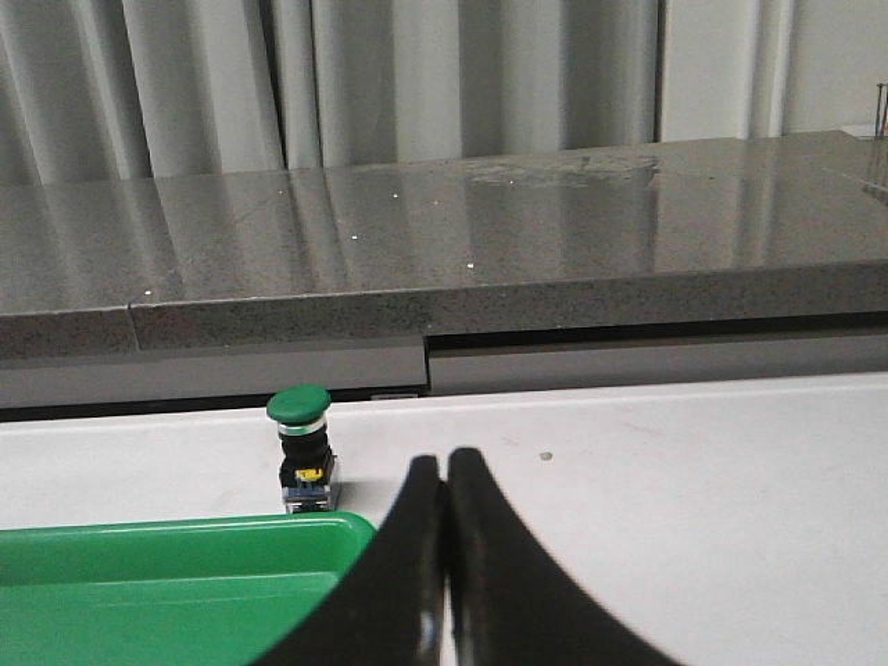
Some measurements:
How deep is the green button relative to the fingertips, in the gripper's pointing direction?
About 0.270 meters
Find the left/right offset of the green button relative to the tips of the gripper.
Left: 0.088 meters
